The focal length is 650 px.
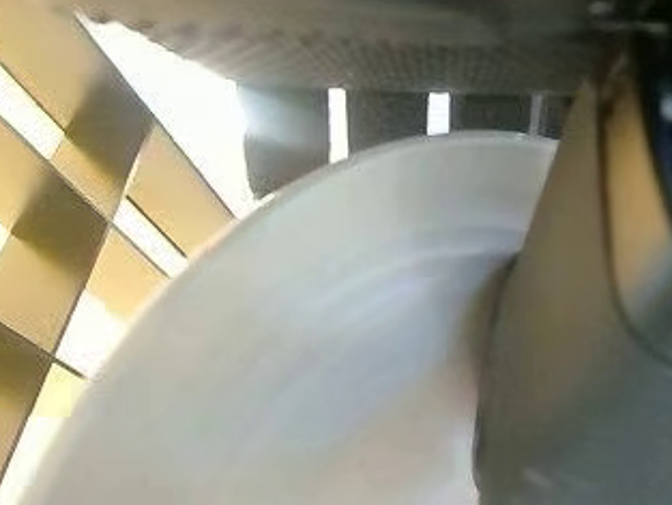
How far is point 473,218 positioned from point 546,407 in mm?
39

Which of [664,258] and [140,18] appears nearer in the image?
[664,258]

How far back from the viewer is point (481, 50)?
0.070 metres

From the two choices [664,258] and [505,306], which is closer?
[664,258]

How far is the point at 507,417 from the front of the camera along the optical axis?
0.074 meters

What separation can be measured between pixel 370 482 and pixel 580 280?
5.6cm

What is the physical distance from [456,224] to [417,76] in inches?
1.00

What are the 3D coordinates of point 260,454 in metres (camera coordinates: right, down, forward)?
(-0.010, 0.028, 0.094)

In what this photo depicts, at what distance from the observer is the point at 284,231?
0.296 ft

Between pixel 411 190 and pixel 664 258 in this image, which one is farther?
pixel 411 190

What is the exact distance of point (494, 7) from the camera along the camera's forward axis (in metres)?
0.060

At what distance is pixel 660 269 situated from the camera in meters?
0.046

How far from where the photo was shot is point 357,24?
0.071 meters

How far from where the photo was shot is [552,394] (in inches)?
2.56

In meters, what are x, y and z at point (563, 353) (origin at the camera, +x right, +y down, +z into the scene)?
(0.023, 0.010, 0.062)

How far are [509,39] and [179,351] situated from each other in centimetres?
5.5

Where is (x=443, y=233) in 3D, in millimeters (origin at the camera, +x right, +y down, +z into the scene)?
(16, -3, 99)

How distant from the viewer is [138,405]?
0.277ft

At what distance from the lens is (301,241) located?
91 millimetres
